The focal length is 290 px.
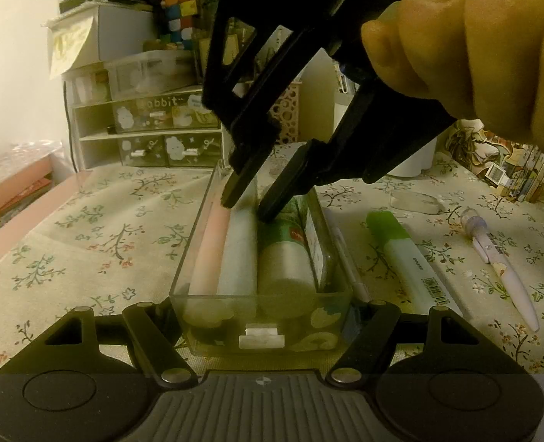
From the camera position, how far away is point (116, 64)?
0.827ft

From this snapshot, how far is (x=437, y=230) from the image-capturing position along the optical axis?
0.222 m

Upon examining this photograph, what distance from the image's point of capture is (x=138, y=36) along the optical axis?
28.2cm

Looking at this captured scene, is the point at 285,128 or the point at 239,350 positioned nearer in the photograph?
the point at 239,350

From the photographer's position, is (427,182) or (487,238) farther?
(427,182)

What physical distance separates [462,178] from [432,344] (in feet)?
1.087

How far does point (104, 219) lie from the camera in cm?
22.9

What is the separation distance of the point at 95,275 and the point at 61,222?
0.350ft

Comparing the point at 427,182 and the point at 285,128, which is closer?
the point at 427,182

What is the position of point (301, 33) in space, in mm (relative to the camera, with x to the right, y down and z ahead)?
(13, -81, 105)

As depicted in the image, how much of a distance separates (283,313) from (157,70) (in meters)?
0.298

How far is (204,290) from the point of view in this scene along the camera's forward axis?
0.369ft

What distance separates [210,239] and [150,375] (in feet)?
0.285

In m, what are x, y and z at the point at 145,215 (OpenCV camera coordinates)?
(-0.111, -0.005, 0.235)

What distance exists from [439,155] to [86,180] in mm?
482

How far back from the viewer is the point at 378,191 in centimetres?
28.5

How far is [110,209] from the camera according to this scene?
0.801ft

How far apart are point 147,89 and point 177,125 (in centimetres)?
5.6

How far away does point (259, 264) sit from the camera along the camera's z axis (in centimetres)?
13.1

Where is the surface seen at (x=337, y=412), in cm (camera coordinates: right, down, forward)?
(1.4, 3.9, 4.8)

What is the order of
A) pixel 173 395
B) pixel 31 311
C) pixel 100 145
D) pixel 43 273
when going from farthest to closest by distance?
1. pixel 100 145
2. pixel 43 273
3. pixel 31 311
4. pixel 173 395

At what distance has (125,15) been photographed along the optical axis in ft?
0.805

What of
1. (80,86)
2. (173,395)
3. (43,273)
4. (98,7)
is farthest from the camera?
(80,86)
